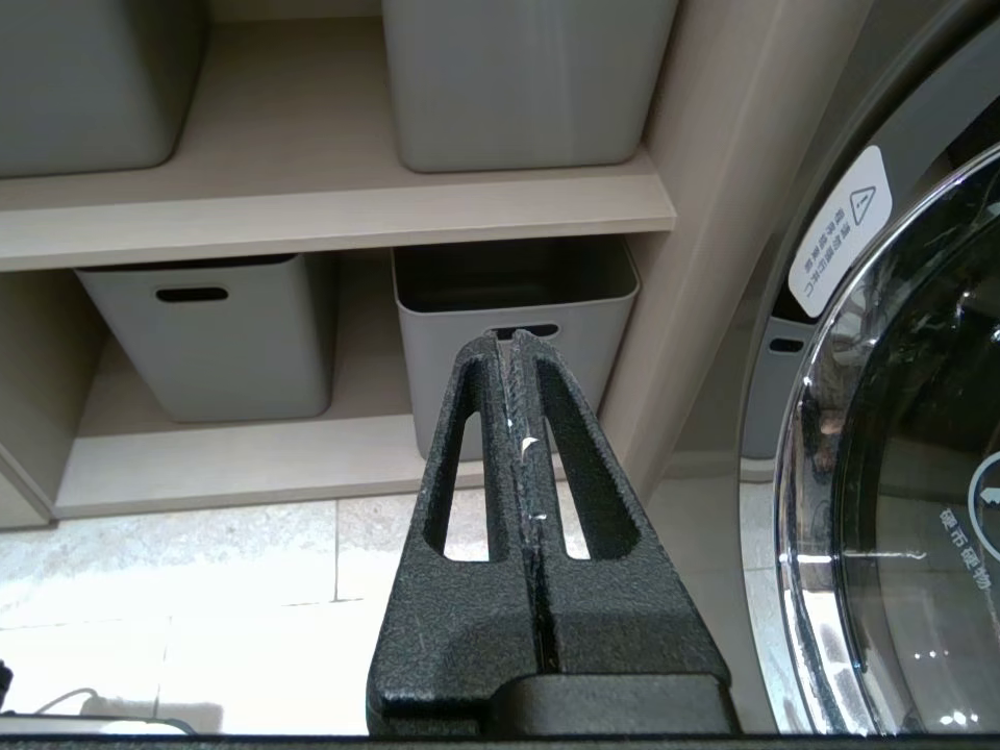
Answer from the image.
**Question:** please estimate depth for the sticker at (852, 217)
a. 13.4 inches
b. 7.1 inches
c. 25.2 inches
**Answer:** a

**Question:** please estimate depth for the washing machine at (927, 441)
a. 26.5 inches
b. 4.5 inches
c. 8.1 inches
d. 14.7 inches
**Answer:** d

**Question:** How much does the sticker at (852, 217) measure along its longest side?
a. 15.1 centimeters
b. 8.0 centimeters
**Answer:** b

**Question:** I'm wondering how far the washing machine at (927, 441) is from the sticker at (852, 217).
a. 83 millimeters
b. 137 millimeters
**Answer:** b

